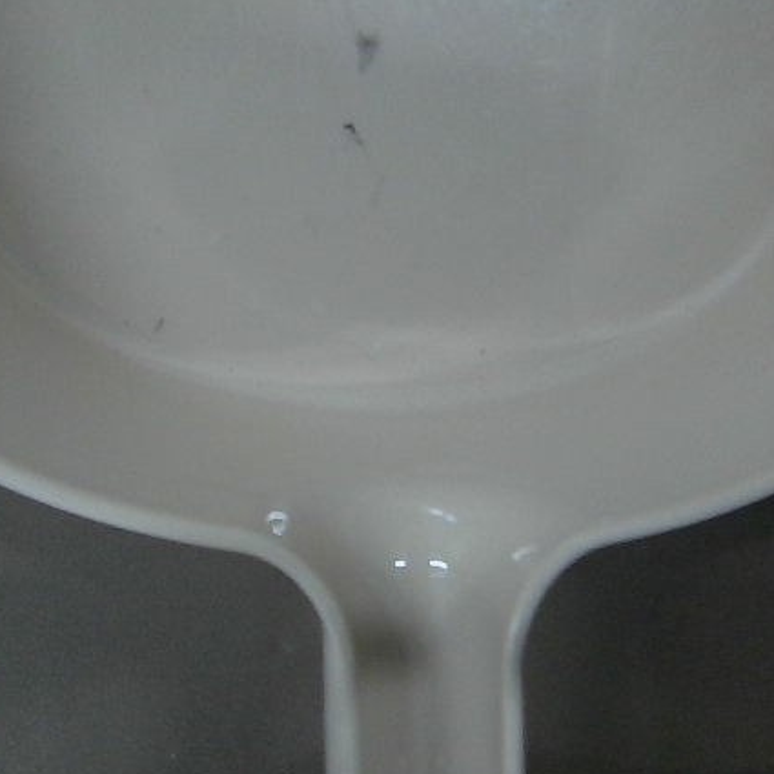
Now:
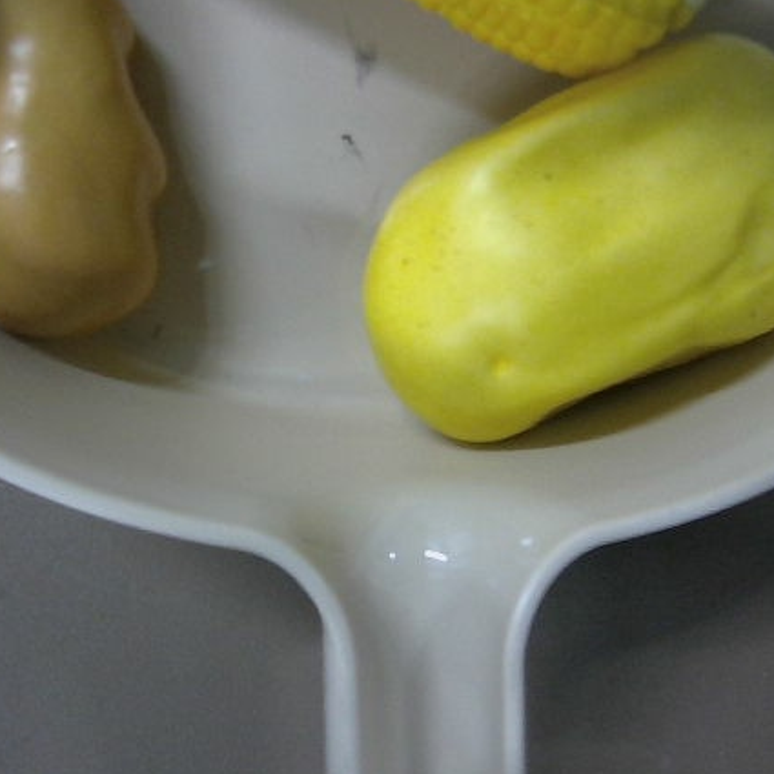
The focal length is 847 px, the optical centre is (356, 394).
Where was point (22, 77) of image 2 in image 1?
out of view
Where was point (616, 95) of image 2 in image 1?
out of view
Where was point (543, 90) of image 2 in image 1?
out of view
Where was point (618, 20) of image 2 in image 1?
out of view
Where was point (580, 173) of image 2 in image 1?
out of view
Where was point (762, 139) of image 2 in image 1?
out of view
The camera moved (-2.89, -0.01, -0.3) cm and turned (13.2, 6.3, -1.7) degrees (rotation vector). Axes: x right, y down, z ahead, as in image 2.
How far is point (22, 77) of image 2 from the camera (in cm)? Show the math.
Match in image 1: out of view, so can't triangulate
Depth ~ 14.5 cm
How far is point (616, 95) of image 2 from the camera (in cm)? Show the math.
Match in image 1: out of view, so can't triangulate
Depth ~ 14.5 cm
